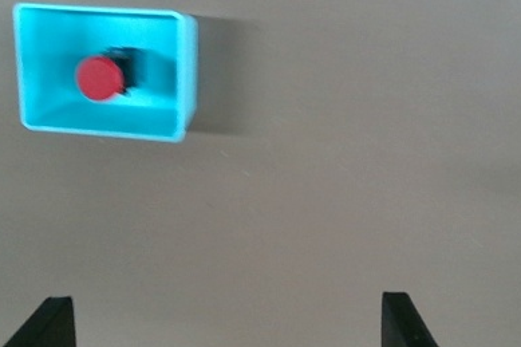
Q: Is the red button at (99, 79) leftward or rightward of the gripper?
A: Left.
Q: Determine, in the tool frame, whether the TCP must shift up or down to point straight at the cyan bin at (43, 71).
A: It's up.
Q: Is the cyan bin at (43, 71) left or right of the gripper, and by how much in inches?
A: 7.4 inches to the left.
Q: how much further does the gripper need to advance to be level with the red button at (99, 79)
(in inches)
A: The red button at (99, 79) is 10.4 inches ahead.
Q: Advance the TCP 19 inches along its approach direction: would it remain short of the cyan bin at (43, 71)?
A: No
